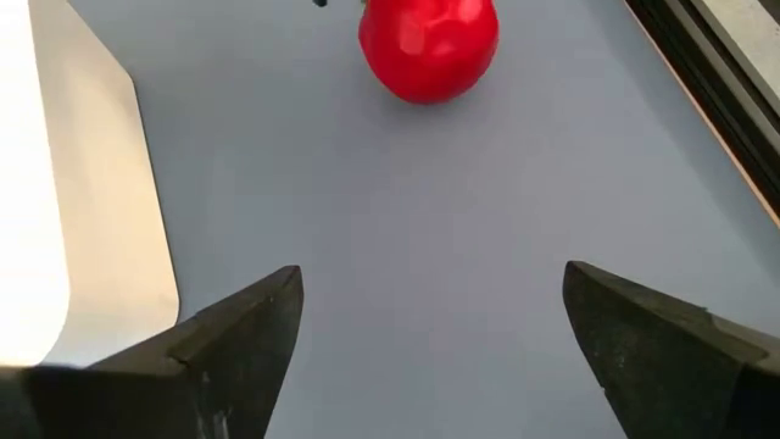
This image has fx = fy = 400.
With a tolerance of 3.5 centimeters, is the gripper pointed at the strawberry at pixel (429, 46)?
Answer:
No
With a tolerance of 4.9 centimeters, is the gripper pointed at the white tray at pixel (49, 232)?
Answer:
No
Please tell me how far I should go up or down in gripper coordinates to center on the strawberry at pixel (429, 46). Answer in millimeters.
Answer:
66 up
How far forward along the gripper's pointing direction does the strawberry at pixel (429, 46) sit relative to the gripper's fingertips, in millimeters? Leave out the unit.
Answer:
100
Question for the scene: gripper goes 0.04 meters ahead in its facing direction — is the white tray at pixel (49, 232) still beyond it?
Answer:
No
